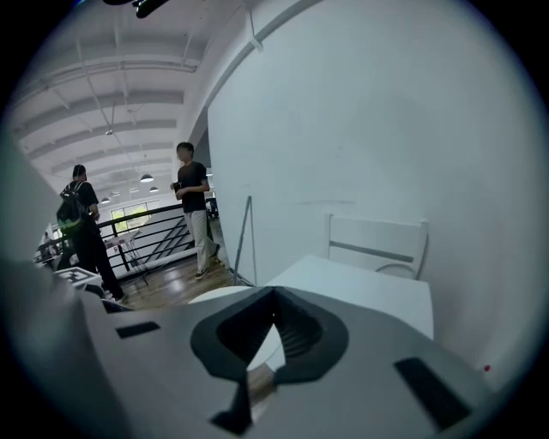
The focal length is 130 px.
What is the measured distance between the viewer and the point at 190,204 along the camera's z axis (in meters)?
1.428

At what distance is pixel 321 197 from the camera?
0.513 m

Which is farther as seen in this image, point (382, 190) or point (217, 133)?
point (217, 133)

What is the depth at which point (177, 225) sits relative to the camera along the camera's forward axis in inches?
86.55

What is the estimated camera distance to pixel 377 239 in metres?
0.361

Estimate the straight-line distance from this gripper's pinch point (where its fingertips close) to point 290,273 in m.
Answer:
0.337

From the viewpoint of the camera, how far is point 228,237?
1.386m

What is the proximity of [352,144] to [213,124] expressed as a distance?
143.1 centimetres

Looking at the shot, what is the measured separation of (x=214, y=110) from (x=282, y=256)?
1.620 meters

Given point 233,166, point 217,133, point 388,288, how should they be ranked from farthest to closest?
point 217,133 → point 233,166 → point 388,288

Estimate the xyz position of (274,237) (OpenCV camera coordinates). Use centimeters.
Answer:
(-0.3, 10.9, 79.0)

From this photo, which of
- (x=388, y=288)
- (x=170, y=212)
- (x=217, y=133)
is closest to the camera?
(x=388, y=288)

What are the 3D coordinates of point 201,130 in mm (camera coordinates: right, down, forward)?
(-1217, -1469, 1708)

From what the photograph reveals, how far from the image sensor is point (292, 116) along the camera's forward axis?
50.6 centimetres

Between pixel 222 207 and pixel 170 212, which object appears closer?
pixel 222 207

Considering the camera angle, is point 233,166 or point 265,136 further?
point 233,166

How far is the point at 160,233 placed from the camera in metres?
2.015

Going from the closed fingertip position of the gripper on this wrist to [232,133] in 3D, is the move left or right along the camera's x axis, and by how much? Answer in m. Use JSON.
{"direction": "left", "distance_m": 0.338}

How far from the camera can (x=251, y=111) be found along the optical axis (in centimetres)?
68.3

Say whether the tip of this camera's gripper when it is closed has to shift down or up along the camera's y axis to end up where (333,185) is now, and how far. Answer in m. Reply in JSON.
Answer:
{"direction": "up", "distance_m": 0.186}

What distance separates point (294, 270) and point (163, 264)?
2.705 meters

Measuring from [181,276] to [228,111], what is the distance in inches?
85.92

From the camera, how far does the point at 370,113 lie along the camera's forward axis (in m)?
0.296

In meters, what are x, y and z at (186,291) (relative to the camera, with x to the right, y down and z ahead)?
(-1.100, 0.890, 1.301)

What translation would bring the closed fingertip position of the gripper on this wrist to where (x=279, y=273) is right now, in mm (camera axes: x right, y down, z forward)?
(33, 307, 738)

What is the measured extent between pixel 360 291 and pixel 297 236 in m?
0.403

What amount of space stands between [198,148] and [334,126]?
3.228 m
